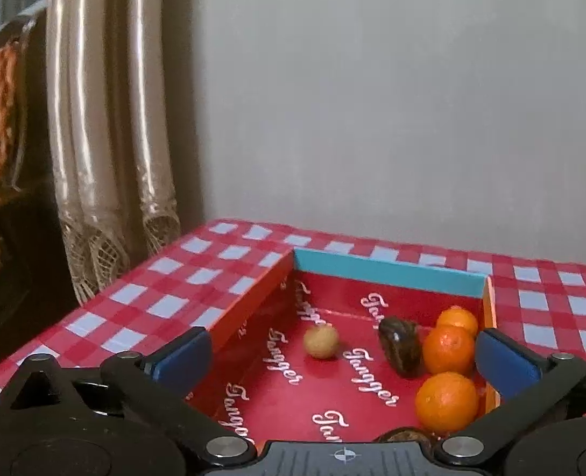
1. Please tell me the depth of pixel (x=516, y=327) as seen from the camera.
30.9 cm
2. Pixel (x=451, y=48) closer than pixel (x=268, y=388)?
No
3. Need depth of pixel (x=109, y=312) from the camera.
35.8 cm
